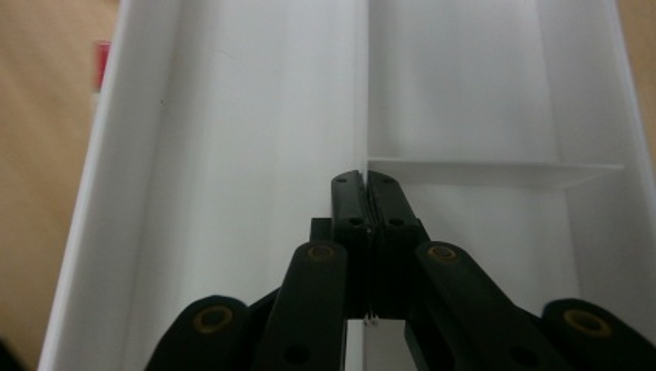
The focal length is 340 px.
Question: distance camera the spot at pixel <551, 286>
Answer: 177 millimetres

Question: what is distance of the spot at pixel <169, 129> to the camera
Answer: 186 millimetres

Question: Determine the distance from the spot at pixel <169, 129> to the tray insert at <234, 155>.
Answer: 39 millimetres

